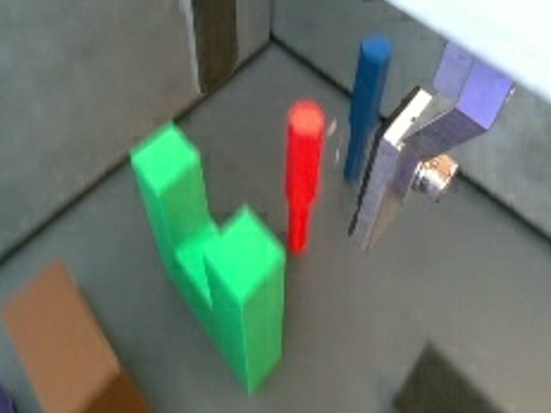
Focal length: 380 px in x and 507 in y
What's the minimum gripper opening that fits around the red stick? Roughly is fine. 2 cm.
Need to know how long the red stick is before moving on. Roughly is fine. 10 cm.
Out of the red stick and the bright green U-shaped block seen at (232, 275), which is closer in? The bright green U-shaped block.
